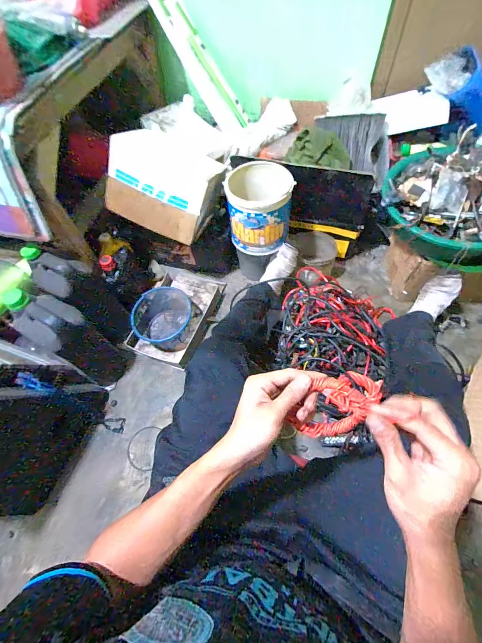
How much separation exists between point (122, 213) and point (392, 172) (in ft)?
2.493

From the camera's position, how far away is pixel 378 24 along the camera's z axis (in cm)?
85.6

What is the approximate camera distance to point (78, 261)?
0.849 meters

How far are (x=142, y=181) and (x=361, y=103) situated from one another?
0.694 m

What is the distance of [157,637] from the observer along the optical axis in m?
0.227

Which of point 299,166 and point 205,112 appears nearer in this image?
point 299,166

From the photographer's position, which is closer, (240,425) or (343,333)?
(240,425)

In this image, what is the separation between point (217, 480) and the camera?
344 mm

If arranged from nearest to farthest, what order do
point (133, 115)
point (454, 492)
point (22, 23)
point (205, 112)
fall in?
1. point (454, 492)
2. point (22, 23)
3. point (133, 115)
4. point (205, 112)

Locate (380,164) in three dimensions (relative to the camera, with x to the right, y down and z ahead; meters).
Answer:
(0.431, -0.483, 0.940)

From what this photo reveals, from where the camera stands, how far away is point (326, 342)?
0.826 metres

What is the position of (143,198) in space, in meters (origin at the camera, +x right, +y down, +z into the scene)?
(-0.262, -0.332, 0.822)

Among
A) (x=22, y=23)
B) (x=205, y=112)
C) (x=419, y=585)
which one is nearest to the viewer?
(x=419, y=585)

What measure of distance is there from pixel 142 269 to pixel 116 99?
48.8 centimetres

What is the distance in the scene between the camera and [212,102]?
0.992 m

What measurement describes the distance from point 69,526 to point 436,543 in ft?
2.851

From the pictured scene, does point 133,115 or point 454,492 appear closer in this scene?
point 454,492

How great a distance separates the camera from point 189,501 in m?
0.347

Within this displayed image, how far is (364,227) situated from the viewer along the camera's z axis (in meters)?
1.009

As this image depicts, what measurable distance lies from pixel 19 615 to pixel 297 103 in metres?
1.306

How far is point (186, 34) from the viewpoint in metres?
0.879

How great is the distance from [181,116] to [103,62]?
0.300m

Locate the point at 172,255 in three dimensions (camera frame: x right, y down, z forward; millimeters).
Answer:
(-241, -234, 1076)
